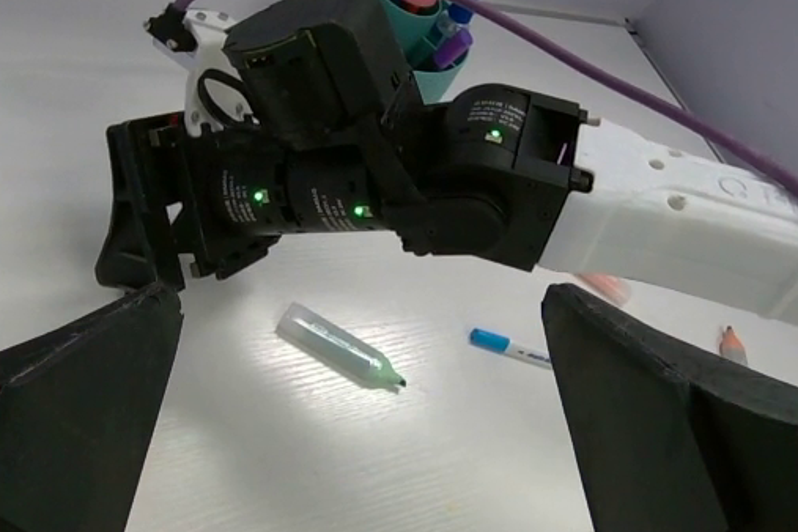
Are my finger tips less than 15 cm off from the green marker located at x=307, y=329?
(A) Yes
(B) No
(B)
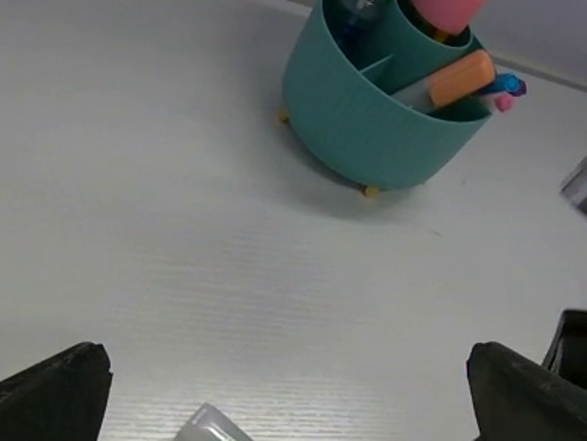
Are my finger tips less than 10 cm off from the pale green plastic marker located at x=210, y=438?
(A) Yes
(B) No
(B)
